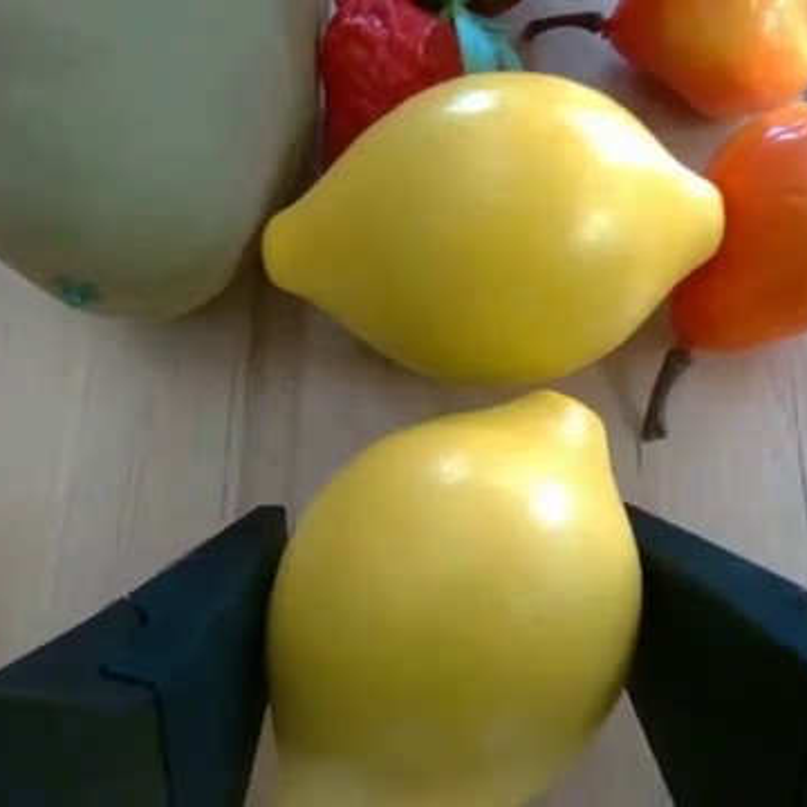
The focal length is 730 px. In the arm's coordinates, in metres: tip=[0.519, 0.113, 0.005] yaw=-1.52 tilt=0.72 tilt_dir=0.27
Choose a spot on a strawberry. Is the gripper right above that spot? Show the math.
Strawberry: at (391, 48)
Spot straight below the gripper: (451, 525)
Gap right in the picture ≈ -0.005 m
Gap up in the picture ≈ 0.067 m
Picture right, in the arm's axes = (cos(yaw), sin(yaw)) = (cos(-1.52), sin(-1.52)) = (0.051, -0.999)
Picture up, in the arm's axes = (-sin(yaw), cos(yaw)) = (0.999, 0.051)
Move = gap right × picture right + gap up × picture up = -0.005 × (0.051, -0.999) + 0.067 × (0.999, 0.051) = (0.067, 0.008) m
New position = tip + move = (0.519, 0.113) + (0.067, 0.008) = (0.586, 0.121) m
Distance to move = √(0.067² + 0.008²) = 0.067 m
Lined up (within 0.02 m)? 0.067 ≥ 0.02, so no
